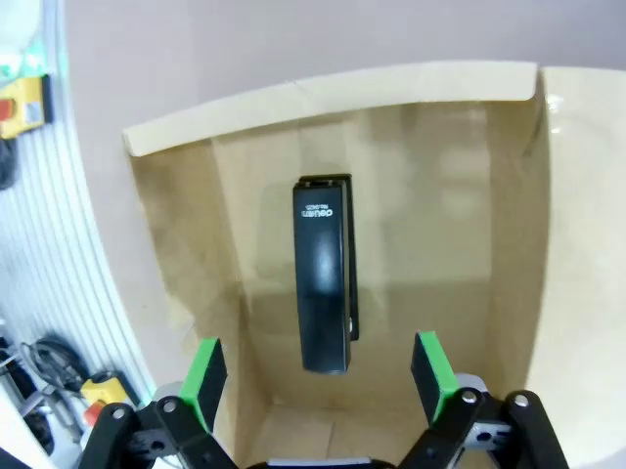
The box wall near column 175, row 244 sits 7.1 inches from the camera.
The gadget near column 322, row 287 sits 7.7 inches from the camera.
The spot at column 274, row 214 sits 9.3 inches from the camera.
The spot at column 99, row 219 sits 10.5 inches from the camera.
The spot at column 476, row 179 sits 7.9 inches from the camera.
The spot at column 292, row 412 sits 10.9 inches from the camera.
